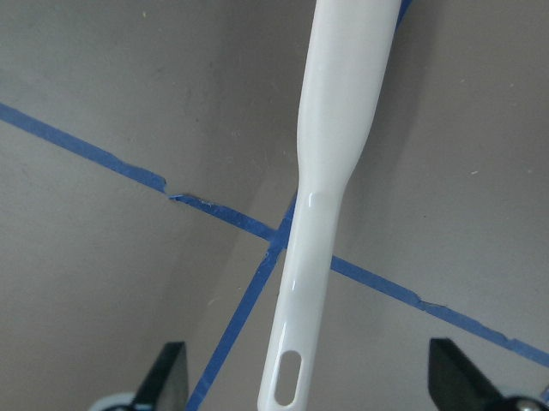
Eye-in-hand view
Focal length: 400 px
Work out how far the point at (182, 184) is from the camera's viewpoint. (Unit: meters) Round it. around 0.26 meters
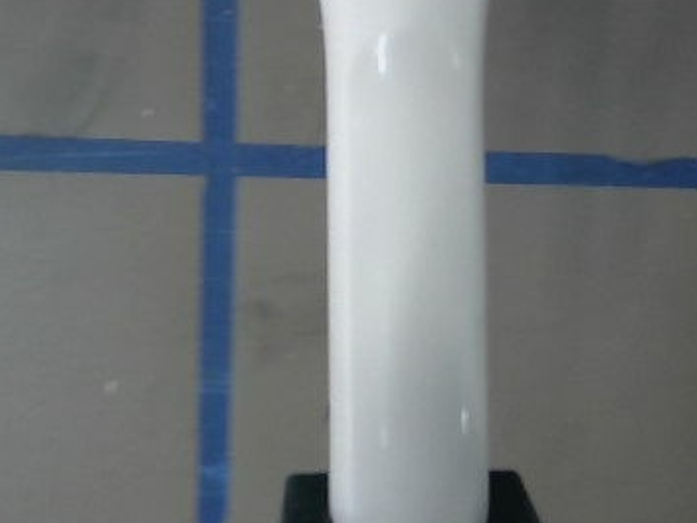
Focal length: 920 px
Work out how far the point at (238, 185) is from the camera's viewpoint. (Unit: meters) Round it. around 0.26 meters
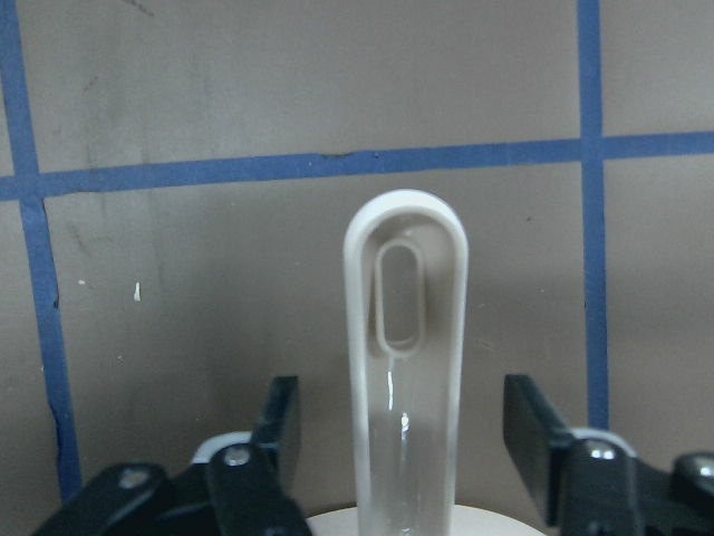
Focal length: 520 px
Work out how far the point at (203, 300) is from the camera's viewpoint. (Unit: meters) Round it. around 0.22 meters
